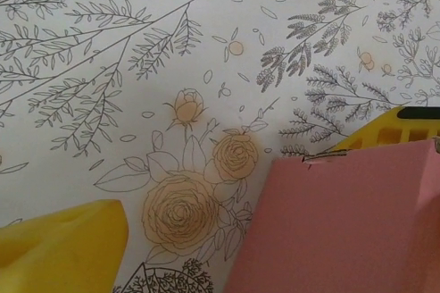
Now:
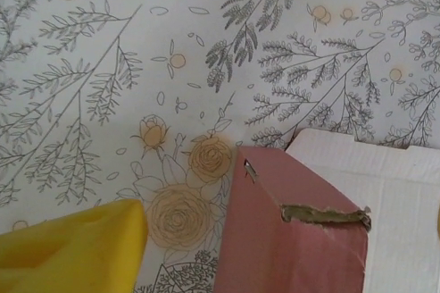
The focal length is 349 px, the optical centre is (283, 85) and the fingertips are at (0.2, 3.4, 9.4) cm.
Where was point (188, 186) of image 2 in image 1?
[204, 178]
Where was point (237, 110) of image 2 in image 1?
[276, 116]
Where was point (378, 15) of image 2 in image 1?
[410, 80]
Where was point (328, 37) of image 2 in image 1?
[368, 81]
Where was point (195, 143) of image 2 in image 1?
[226, 134]
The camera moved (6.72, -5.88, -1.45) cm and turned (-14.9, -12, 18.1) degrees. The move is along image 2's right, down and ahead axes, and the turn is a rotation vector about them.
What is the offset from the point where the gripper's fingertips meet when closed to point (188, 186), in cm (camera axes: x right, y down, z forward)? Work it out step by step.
In image 1: (204, 178)
Lens distortion: small
Without the rotation = (204, 178) rotated by (14.9, 12, -18.1) degrees = (296, 93)
Disparity in x = 296 − 188 = 108 px
Pixels from centre = 296 − 283 = 13 px
Depth = (focal length × move right − pixels from centre × move ahead) ÷ disparity = (349 × 6.72 − 13 × (-1.45)) ÷ 108 = (2345.28 − (-18.85)) ÷ 108 = 2364.13 ÷ 108 = 21.9 cm
Right of the camera = (x − centre x) × depth ÷ focal length = (188 − 283) × 21.9 ÷ 349 = -6.0 cm
Down from the camera = (y − centre y) × depth ÷ focal length = (186 − 85) × 21.9 ÷ 349 = 6.3 cm
Offset = (right, down, depth) − fingertips = (-6.0, 6.3, 21.9) − (0.2, 3.4, 9.4) = (-6.2, 2.9, 12.5) cm
Between the fingers? no
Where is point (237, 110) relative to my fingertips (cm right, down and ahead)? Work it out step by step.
In image 1: (276, 116)
Lens distortion: small
Without the rotation = (276, 116) rotated by (14.9, 12, -18.1) degrees = (345, 14)
Disparity in x = 345 − 237 = 108 px
Pixels from centre = 345 − 283 = 62 px
Depth = (focal length × move right − pixels from centre × move ahead) ÷ disparity = (349 × 6.72 − 62 × (-1.45)) ÷ 108 = (2345.28 − (-89.9)) ÷ 108 = 2435.18 ÷ 108 = 22.5 cm
Right of the camera = (x − centre x) × depth ÷ focal length = (237 − 283) × 22.5 ÷ 349 = -3.0 cm
Down from the camera = (y − centre y) × depth ÷ focal length = (110 − 85) × 22.5 ÷ 349 = 1.6 cm
Offset = (right, down, depth) − fingertips = (-3.0, 1.6, 22.5) − (0.2, 3.4, 9.4) = (-3.2, -1.8, 13.1) cm
Between the fingers? no
